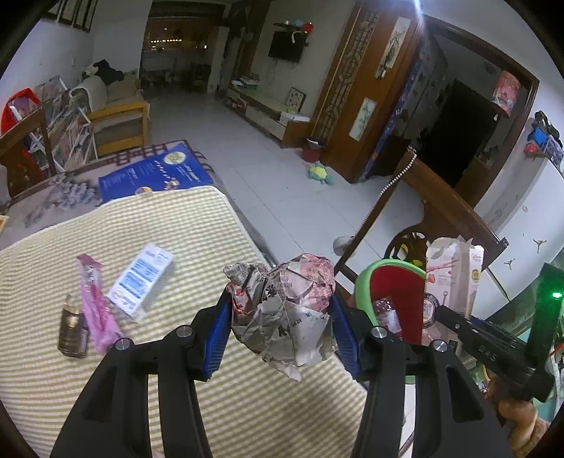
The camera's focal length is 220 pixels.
Prompt: How far does the point at (334, 167) lie from the point of view of this shot in metres?
Response: 2.34

Prompt: How much distance separates the camera from the point at (296, 61) in metres?
Response: 2.16

Prompt: what is distance of the point at (339, 385) to the camera
Answer in metres.
Response: 0.24

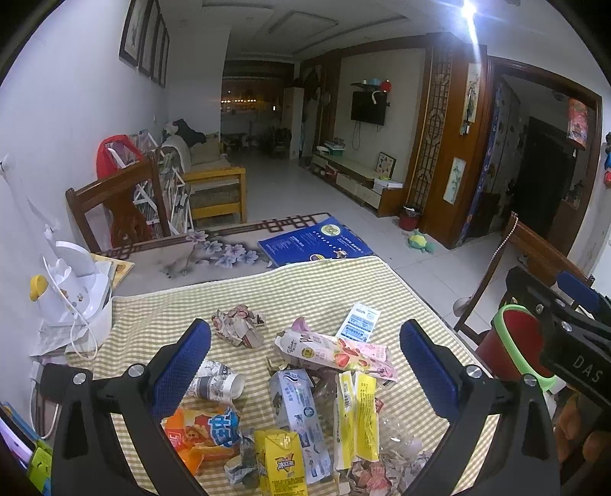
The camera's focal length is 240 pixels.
Prompt: How far does the point at (238, 103) lie from the point of view of this shot in metres?
Response: 4.41

Prompt: How much distance separates the camera from the point at (167, 182) in metres?
Response: 1.30

Prompt: what is distance of the point at (209, 111) to the camera
Answer in metres.
Response: 2.81

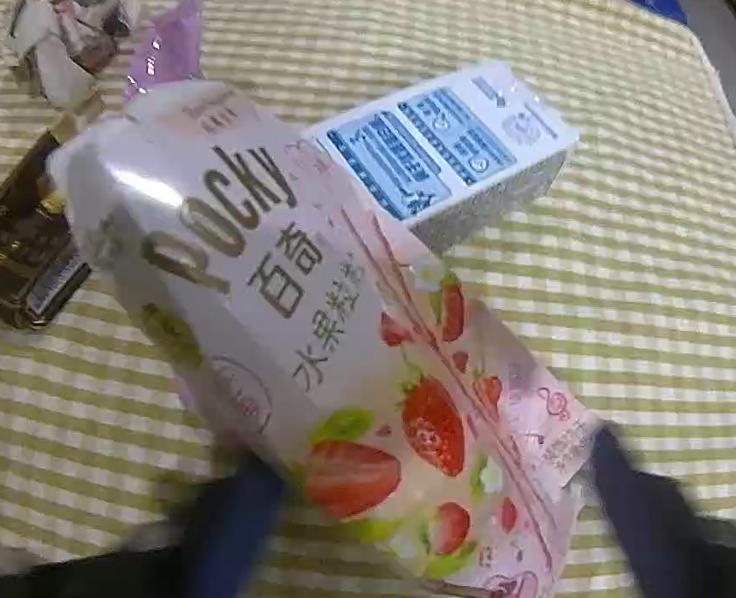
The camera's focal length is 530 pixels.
Prompt: How far does the point at (726, 461) lie from the point of view of this shot in metres?
Response: 0.16

Prompt: How much distance separates the camera from the point at (156, 174) in metres?
Response: 0.08

Prompt: what is distance of the point at (277, 233) to the camera
Answer in metres.
Response: 0.09

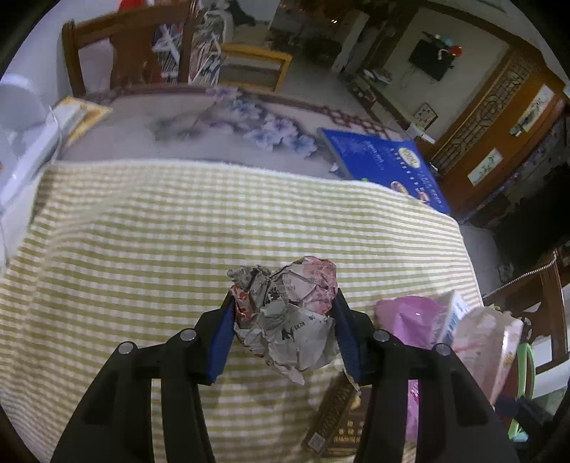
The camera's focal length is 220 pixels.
Prompt: How far does the point at (140, 258) lie from the point of view of this shot in metres?
Response: 0.15

Prompt: How much distance separates the camera from the point at (157, 85) in metres?
Response: 0.29

Prompt: what is distance of the point at (269, 404) to the camera
Answer in metres.
Response: 0.13

